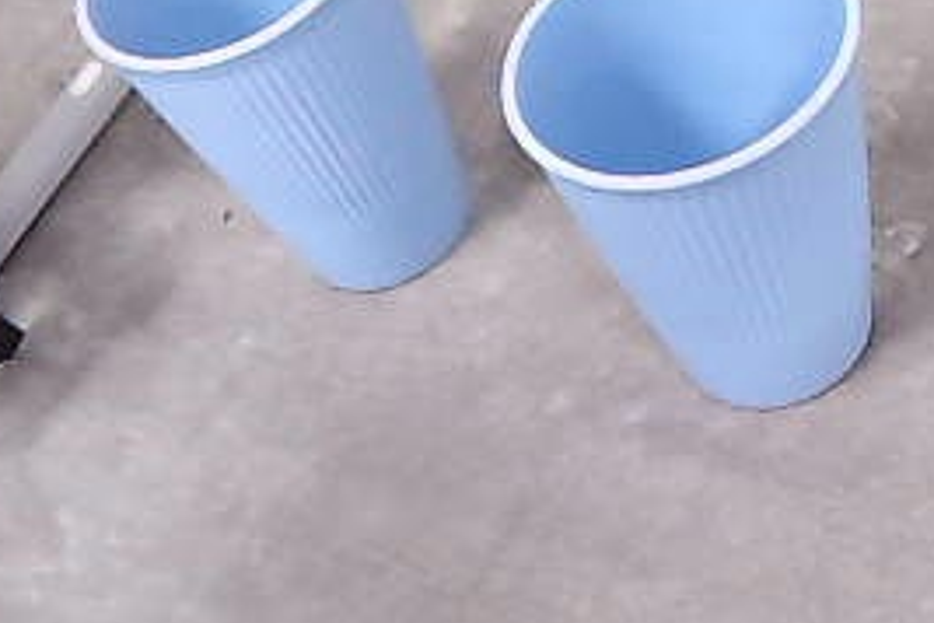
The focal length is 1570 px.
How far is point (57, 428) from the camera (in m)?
0.490
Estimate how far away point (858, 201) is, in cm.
37.8
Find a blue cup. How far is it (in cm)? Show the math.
Location: (687, 71)
Opposite edges: (546, 172), (864, 156)
Size in the image = sqrt((864 - 546)^2 + (172 - 156)^2) = 318 px
Real size ≈ 7.3 cm
Depth = focal length * real size / size in the image = 1570 * 7.3 / 318 = 36.0 cm
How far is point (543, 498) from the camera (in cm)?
43.0
